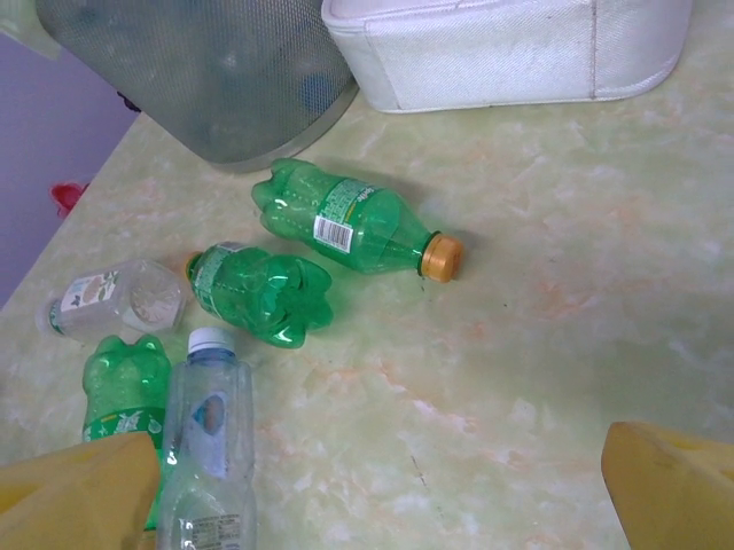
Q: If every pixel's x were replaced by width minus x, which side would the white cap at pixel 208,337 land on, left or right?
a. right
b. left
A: a
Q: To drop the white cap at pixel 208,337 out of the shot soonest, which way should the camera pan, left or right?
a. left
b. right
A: b
